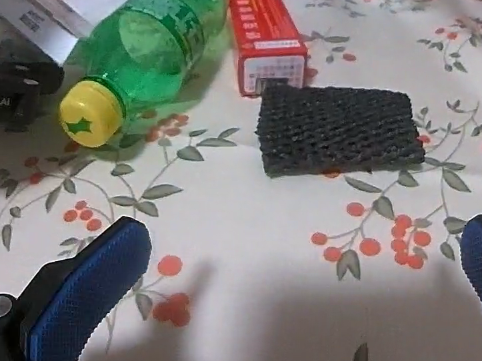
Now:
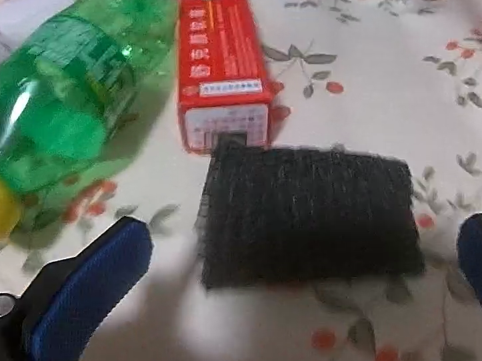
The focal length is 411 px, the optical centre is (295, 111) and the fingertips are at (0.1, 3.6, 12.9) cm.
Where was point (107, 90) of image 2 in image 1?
[189, 41]
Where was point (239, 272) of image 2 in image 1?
[289, 164]
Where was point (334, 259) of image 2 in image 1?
[358, 158]
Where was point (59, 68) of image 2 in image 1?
[155, 21]
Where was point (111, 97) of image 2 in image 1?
[191, 47]
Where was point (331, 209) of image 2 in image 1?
[354, 120]
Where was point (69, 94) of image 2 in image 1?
[162, 39]
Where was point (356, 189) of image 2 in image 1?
[372, 112]
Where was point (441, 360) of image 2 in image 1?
[445, 226]
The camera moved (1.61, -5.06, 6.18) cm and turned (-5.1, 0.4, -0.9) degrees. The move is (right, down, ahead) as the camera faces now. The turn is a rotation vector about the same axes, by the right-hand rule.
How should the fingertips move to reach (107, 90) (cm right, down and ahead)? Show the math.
Same point in image 1: (189, 41)
Lens distortion: noticeable, but triangulation still works here
Corrected for the turn = (189, 41) rotated by (5.1, -0.4, 0.9) degrees = (185, 1)
Shift in y = 1 − 90 = -89 px
Pixels from centre = 1 − 111 = -110 px
Depth = (focal length × move down − pixels from centre × move ahead) ÷ shift = (411 × (-5.06) − (-110) × 6.18) ÷ (-89) = (-2079.66 − (-679.8)) ÷ (-89) = -1399.86 ÷ (-89) = 15.7 cm
Right of the camera ≈ -7.7 cm
Down from the camera ≈ -0.8 cm
Offset = (right, down, depth) − fingertips = (-7.7, -0.8, 15.7) − (0.1, 3.6, 12.9) = (-7.8, -4.4, 2.8) cm
If I closed now, would that point be between the fingertips? no
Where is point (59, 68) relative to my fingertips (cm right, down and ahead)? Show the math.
Same point in image 1: (155, 21)
Lens distortion: too large to triangulate
Estimated depth ≈ 13.8 cm
Right of the camera ≈ -9.0 cm
Down from the camera ≈ -1.6 cm
Offset = (right, down, depth) − fingertips = (-9.0, -1.6, 13.8) − (0.1, 3.6, 12.9) = (-9.1, -5.2, 0.9) cm
If I closed now, would that point be between the fingertips? no
